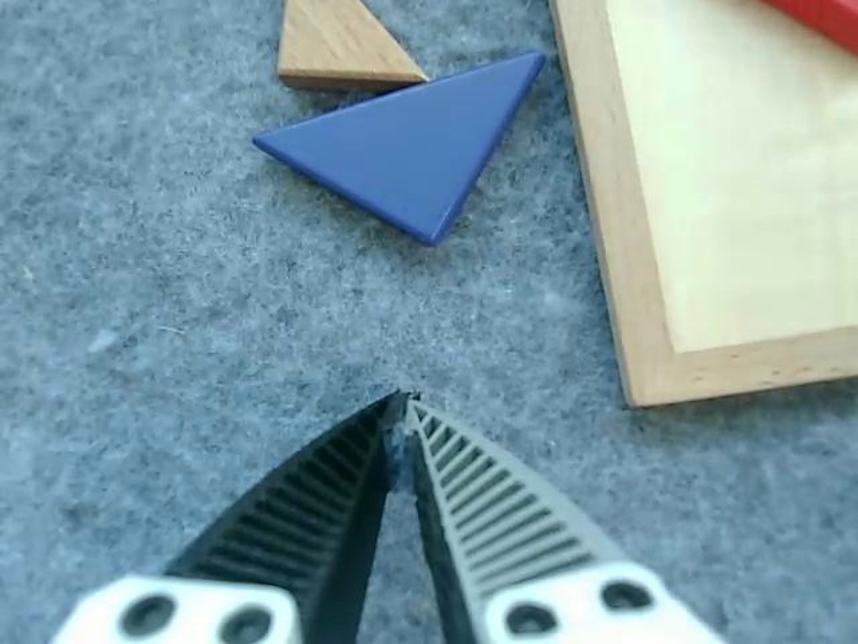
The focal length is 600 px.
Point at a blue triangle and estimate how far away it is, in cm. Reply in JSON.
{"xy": [410, 146], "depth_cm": 12.7}
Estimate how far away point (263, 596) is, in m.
0.075
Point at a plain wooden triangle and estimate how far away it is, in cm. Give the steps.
Position in the image: (341, 47)
Endpoints: (280, 42), (402, 47)
Apparent size = sqrt((402 - 280)^2 + (47 - 42)^2) = 122 px
Real size ≈ 2.7 cm
Depth = focal length * real size / apparent size = 600 * 2.7 / 122 = 13.3 cm
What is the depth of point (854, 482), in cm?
12.2
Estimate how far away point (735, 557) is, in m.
0.124
